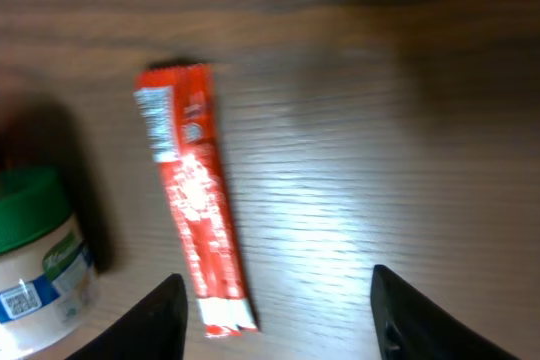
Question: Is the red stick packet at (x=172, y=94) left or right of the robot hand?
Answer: Left.

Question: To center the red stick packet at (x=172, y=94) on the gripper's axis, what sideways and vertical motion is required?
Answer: 4.2 centimeters to the left, 4.7 centimeters up.

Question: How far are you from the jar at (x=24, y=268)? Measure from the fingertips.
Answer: 12.9 centimeters.

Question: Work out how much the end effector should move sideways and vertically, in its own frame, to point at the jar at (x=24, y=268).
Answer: 11.6 centimeters to the left, 3.0 centimeters down.

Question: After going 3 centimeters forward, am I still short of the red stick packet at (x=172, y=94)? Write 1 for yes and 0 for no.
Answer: 1

